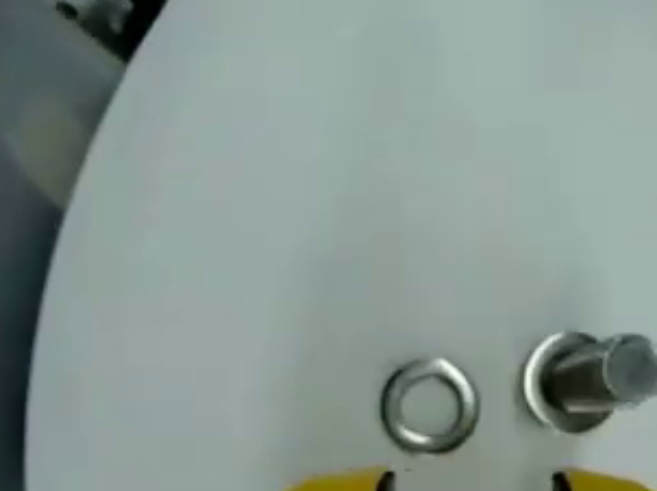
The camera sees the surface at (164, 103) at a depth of 24.3 centimetres.
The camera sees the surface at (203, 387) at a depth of 17.9 centimetres.
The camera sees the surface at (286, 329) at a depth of 17.9 centimetres.
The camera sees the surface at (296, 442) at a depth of 16.3 centimetres.
